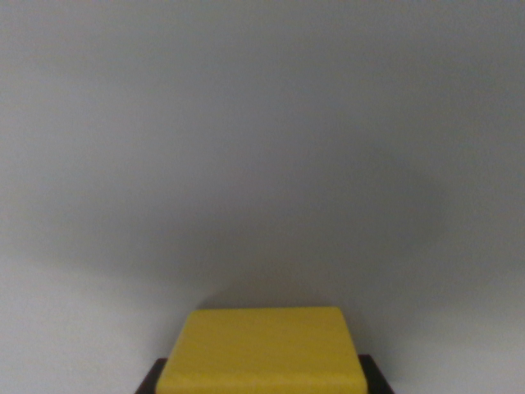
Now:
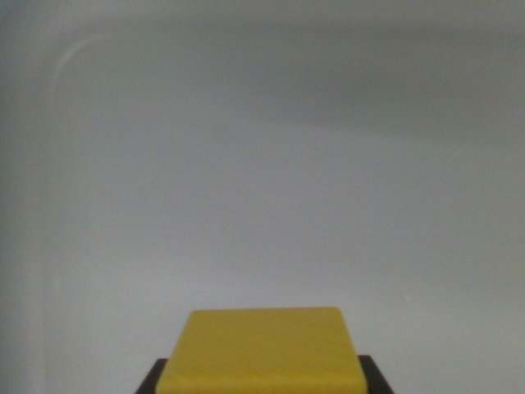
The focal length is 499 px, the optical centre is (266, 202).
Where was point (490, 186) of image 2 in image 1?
out of view
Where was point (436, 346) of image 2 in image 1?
out of view
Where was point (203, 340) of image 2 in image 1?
moved
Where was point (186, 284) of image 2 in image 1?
[75, 353]
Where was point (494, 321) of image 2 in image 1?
out of view
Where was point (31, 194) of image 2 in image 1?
out of view
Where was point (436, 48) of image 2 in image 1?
out of view
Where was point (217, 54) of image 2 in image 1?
out of view
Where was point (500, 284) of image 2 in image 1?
out of view
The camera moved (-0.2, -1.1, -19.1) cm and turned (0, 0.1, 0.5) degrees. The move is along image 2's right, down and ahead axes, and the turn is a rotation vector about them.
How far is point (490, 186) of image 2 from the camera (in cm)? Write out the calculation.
Match in image 1: out of view, so can't triangulate
Estimated depth ≈ 32.7 cm
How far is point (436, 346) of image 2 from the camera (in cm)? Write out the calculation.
Match in image 1: out of view, so can't triangulate
Estimated depth ≈ 34.3 cm
